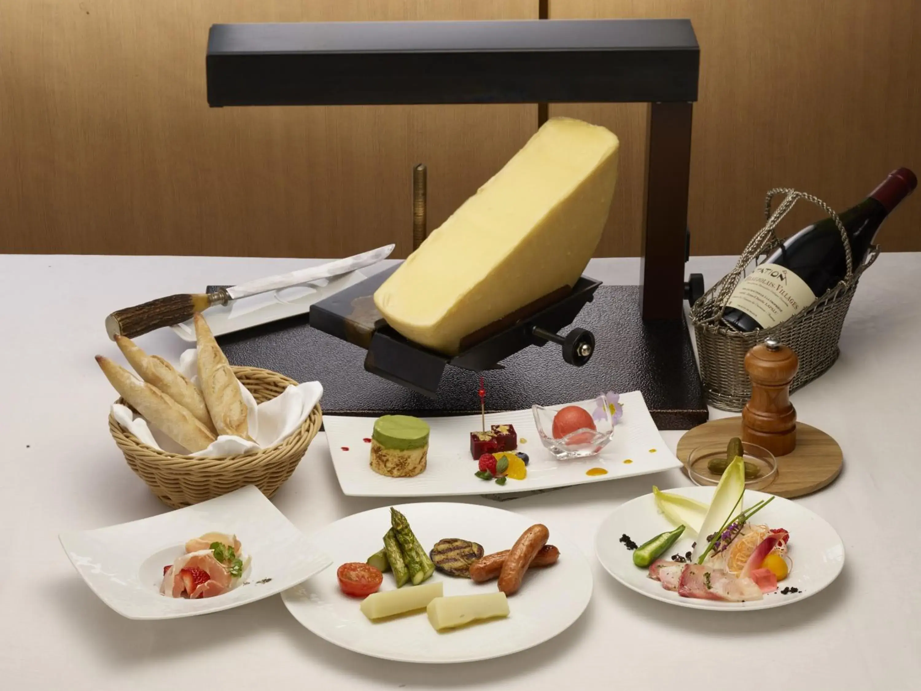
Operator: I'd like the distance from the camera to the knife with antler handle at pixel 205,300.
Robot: Maybe 1.80 m.
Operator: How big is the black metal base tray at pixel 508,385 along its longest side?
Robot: 0.49 m or so.
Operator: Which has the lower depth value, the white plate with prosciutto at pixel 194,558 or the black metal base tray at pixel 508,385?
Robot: The white plate with prosciutto sits closer.
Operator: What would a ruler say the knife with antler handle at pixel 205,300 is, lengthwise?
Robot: Roughly 0.32 m.
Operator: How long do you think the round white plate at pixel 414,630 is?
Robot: I'd say 0.25 m.
